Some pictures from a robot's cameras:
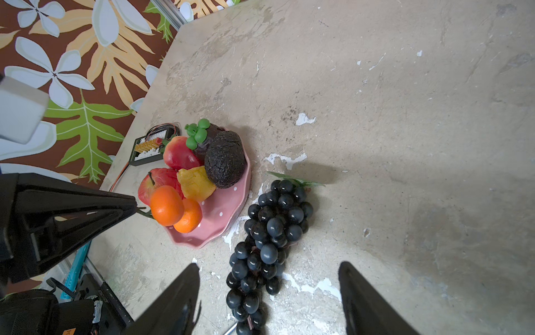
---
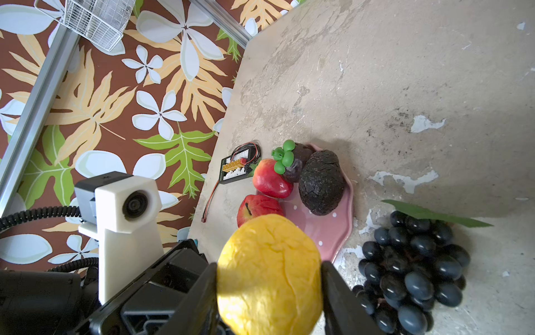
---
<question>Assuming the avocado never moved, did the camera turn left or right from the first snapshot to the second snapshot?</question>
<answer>left</answer>
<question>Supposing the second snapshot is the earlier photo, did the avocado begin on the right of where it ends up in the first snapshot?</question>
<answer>yes</answer>
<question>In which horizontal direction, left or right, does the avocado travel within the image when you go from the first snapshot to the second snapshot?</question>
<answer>right</answer>
